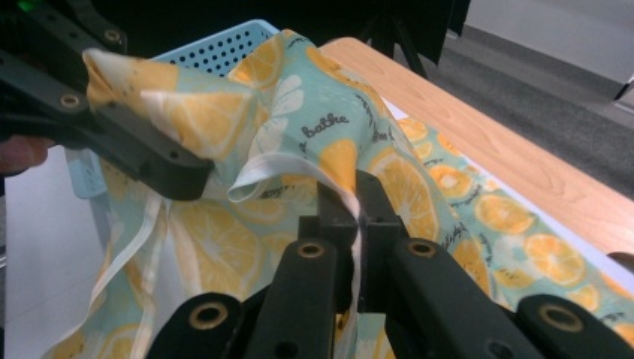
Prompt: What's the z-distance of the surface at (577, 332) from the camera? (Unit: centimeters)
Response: I'd estimate 5.2 centimeters.

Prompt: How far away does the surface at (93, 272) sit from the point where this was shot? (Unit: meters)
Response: The camera is 0.337 meters from the surface at (93, 272).

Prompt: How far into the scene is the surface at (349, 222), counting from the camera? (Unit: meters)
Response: 0.082 meters or so.

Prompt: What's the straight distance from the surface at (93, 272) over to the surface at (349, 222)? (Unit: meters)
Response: Looks like 0.361 meters.

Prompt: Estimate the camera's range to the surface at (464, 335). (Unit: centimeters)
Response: 4.9 centimeters.

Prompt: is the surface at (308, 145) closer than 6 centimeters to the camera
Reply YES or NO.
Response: NO

